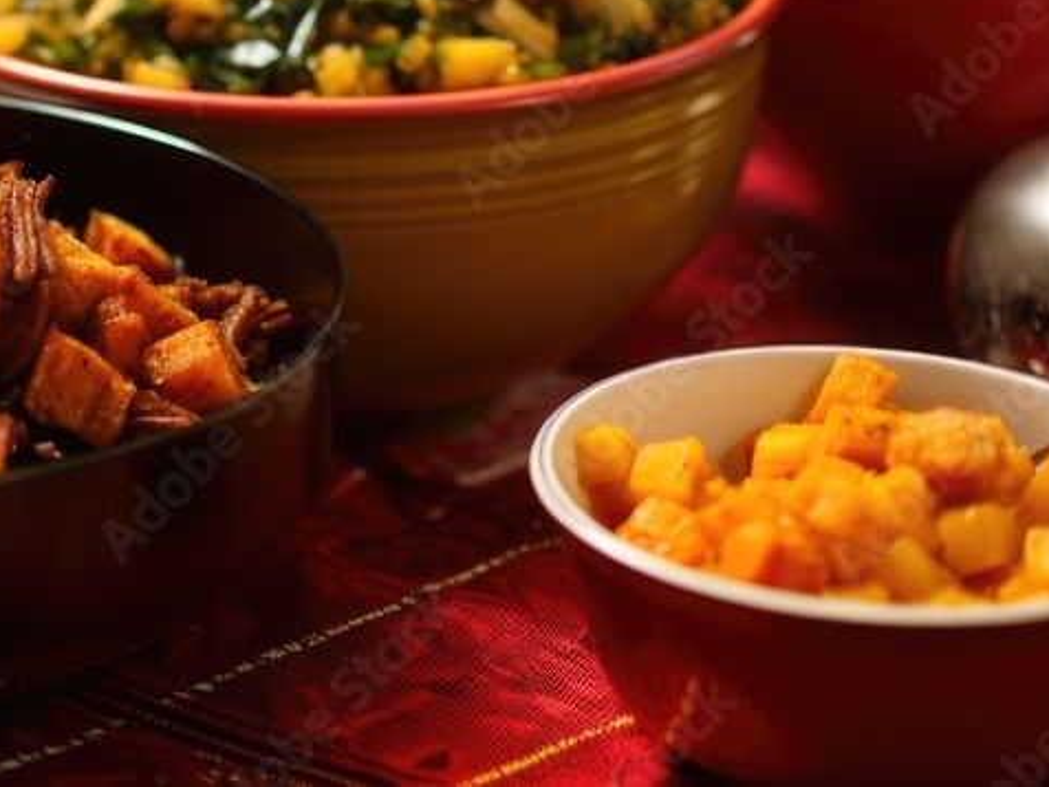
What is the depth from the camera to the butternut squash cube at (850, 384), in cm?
155.8
